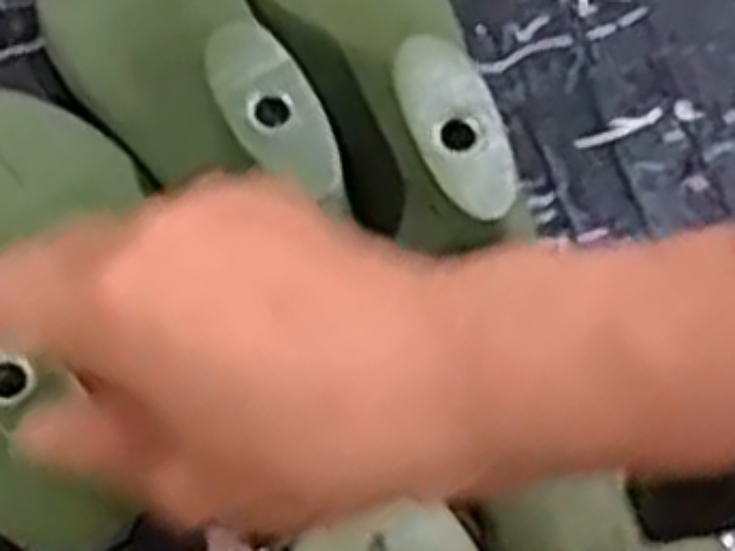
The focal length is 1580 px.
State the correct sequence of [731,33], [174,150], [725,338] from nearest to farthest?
[725,338], [174,150], [731,33]

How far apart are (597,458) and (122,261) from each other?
0.348ft

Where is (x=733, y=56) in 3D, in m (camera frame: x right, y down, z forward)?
(0.133, -0.080, 0.587)

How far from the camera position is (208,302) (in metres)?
0.33

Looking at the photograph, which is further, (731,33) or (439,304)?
(731,33)

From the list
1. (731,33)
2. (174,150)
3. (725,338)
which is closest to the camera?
(725,338)

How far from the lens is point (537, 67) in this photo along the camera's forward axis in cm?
58.2

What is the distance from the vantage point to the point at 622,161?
56.7 cm

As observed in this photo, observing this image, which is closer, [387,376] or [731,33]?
[387,376]

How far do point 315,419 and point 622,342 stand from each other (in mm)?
63

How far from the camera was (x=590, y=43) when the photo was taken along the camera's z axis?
0.59 metres

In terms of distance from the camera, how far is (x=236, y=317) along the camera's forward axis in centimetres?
32.8

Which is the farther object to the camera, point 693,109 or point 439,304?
point 693,109

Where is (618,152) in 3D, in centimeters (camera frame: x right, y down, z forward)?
(8.9, -4.4, 56.8)

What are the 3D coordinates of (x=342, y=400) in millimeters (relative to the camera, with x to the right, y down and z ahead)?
(-5, 25, 322)

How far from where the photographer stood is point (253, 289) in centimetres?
33.3

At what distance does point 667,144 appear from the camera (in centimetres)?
57.0

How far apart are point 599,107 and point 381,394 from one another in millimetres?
281

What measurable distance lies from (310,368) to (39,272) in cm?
7.1

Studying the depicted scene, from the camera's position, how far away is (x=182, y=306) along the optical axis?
0.33m

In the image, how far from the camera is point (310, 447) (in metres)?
0.32

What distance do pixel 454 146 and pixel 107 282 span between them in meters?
0.18

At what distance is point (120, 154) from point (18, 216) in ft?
0.14
